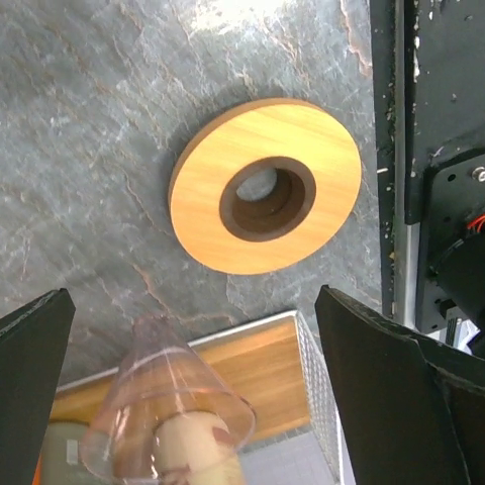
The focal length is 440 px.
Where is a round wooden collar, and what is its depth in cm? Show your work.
Pixel: (244, 236)
Edge pixels: (193, 256), (332, 117)
Apparent span = sqrt((332 - 193)**2 + (256 - 117)**2) = 197 px
Physical span ~ 11.8 cm
Distance = focal length * physical span / apparent span = 440 * 11.8 / 197 = 26.4 cm
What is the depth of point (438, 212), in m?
0.333
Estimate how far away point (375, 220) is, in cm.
33.4
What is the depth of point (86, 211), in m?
0.275
